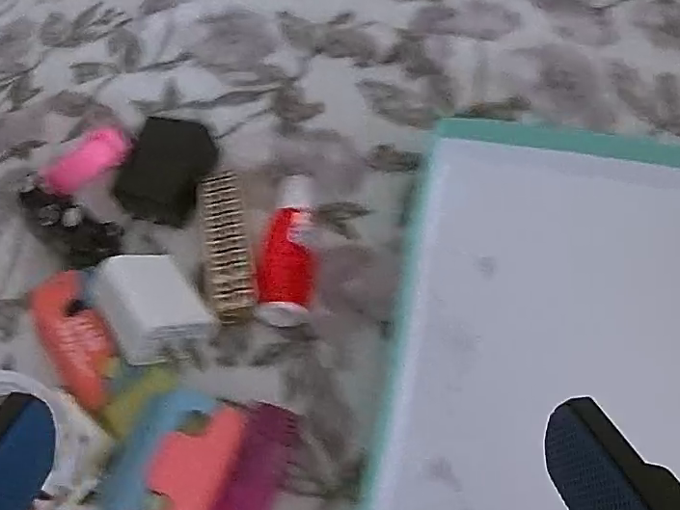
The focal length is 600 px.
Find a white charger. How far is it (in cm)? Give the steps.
Location: (153, 306)
Opposite edges: (118, 255), (177, 355)
Size in pixels = √((177 − 118)² + (355 − 255)²) = 116 px
True size ≈ 5.1 cm
Depth = focal length × true size / size in pixels = 600 × 5.1 / 116 = 26.4 cm
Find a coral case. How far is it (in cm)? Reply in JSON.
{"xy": [179, 486], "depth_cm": 21.2}
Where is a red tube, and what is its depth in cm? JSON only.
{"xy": [286, 264], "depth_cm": 26.0}
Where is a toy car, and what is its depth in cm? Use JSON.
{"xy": [72, 225], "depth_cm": 27.9}
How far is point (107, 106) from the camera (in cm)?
36.2
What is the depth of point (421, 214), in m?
0.256
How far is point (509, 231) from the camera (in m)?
0.272
